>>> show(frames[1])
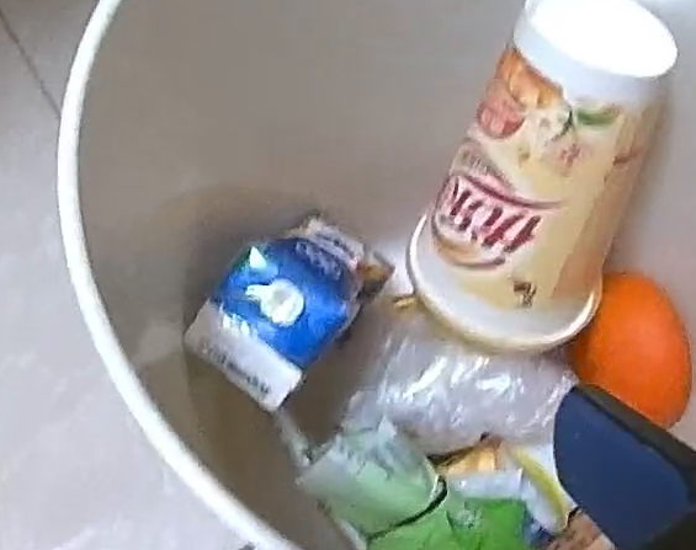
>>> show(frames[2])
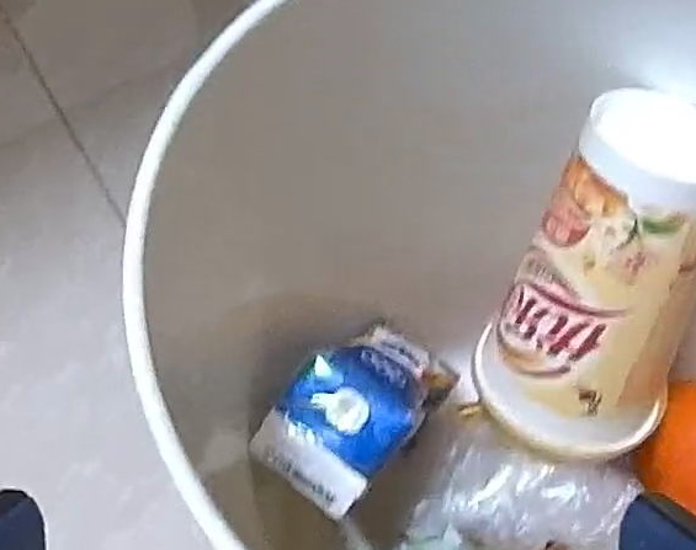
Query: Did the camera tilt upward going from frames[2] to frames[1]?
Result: no
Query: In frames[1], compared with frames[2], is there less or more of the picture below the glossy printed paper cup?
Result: more
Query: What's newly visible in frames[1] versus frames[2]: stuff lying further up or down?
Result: down
